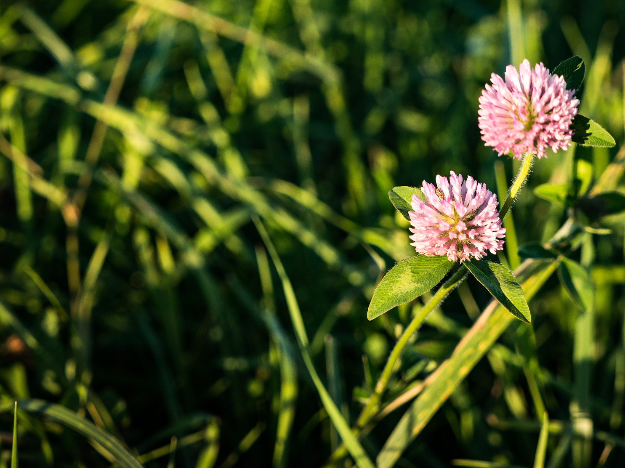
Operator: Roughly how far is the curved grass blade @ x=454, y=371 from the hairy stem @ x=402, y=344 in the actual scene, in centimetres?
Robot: roughly 2.9 centimetres
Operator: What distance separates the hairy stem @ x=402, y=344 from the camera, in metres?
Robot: roughly 0.174 metres
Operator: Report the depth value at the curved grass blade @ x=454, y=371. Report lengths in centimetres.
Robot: roughly 19.5 centimetres
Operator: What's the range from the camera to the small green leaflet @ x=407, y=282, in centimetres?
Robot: roughly 16.3 centimetres
